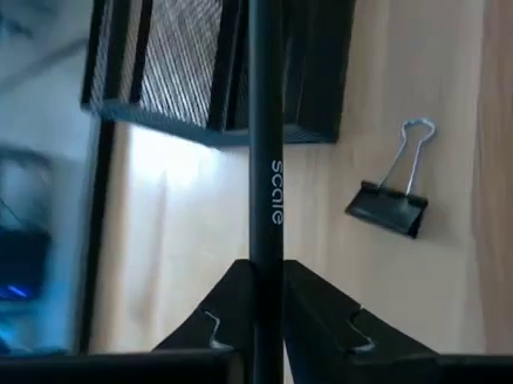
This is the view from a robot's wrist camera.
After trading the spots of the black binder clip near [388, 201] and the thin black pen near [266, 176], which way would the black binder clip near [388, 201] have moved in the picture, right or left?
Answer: Left.
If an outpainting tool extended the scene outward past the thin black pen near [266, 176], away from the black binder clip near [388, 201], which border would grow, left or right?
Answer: Left.
